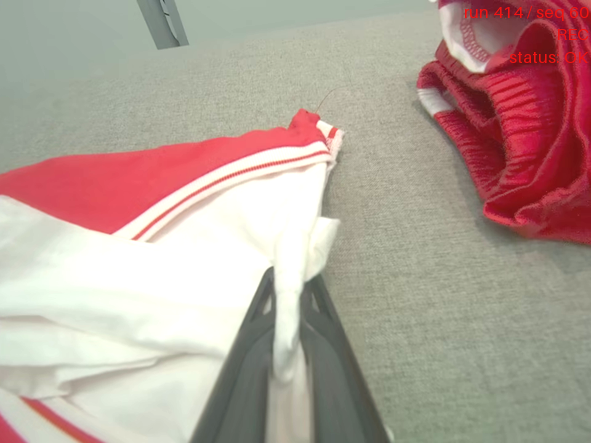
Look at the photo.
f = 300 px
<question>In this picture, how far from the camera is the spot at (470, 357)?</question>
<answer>Approx. 0.098 meters.</answer>
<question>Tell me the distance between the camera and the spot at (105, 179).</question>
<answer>Approx. 0.153 meters.</answer>
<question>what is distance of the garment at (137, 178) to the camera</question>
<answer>Approx. 0.151 meters.</answer>
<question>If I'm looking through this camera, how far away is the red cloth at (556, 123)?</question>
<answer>Approx. 0.108 meters.</answer>
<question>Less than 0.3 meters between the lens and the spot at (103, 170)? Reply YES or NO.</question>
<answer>YES.</answer>
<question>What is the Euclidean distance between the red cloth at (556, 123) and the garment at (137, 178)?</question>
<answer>Approx. 0.175 meters.</answer>
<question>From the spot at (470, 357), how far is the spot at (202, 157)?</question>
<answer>Approx. 0.142 meters.</answer>
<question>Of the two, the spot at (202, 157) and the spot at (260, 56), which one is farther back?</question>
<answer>The spot at (260, 56).</answer>
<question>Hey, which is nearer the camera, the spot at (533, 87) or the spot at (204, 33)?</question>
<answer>The spot at (533, 87).</answer>
